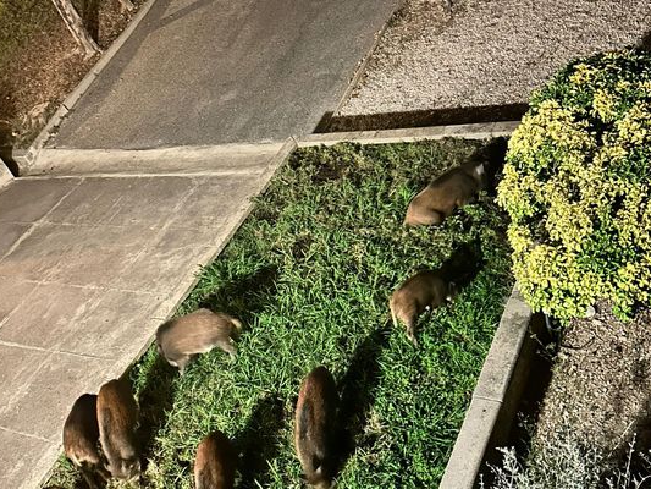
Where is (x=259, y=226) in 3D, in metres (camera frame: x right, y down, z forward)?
(-0.64, -0.17, 6.64)

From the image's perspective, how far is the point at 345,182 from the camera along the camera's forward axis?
6.69 meters

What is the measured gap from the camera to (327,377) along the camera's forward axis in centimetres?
445

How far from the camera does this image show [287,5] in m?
10.7

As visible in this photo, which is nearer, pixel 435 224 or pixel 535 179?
pixel 535 179

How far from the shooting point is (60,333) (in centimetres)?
656

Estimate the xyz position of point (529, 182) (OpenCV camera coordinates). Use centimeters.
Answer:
(131, -40, 443)

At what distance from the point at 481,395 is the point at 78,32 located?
9.41 meters

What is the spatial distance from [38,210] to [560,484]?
718 centimetres

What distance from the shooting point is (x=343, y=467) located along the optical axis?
4500 millimetres

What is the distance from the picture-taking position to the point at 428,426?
453 cm

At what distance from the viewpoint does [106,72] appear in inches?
434

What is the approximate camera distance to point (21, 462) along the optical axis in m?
5.48

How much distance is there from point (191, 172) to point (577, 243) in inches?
203

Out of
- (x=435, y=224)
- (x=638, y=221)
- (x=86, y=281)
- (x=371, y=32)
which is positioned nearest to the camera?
(x=638, y=221)

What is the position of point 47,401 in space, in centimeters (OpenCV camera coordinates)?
(-242, 137, 589)

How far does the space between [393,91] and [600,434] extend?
4.99 m

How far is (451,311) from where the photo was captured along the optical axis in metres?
5.16

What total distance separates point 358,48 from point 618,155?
5.51m

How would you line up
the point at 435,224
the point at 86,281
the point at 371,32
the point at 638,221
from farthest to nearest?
the point at 371,32 → the point at 86,281 → the point at 435,224 → the point at 638,221

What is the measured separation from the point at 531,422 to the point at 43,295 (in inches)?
202

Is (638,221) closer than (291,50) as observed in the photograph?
Yes

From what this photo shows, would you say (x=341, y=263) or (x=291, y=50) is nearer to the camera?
(x=341, y=263)
